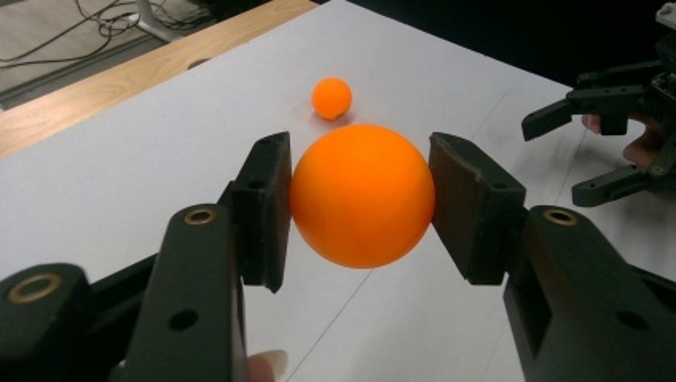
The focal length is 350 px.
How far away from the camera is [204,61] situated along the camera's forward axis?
0.448m

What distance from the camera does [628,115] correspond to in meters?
0.289

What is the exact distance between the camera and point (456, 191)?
0.093 metres

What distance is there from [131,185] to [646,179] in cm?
38.0

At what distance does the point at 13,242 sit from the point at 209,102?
19.8 cm

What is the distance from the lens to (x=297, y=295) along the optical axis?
23.2cm

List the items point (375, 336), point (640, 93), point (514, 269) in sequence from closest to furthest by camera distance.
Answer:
point (514, 269) < point (375, 336) < point (640, 93)

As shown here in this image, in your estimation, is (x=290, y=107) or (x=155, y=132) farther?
(x=290, y=107)

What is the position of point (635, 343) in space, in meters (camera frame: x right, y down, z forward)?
(0.042, 0.021, 0.048)

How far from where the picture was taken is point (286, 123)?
344 mm

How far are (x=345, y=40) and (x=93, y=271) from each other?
1.278 feet

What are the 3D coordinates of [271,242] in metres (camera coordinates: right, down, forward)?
(-0.016, 0.013, 0.084)

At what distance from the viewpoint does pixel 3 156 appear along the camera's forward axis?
320 millimetres

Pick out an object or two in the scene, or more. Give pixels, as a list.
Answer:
- ball (362, 194)

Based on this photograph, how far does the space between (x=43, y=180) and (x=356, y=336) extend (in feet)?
0.905

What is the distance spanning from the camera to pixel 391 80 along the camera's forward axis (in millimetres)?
411

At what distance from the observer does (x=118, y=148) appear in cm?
30.7

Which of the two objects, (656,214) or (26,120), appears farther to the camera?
(26,120)
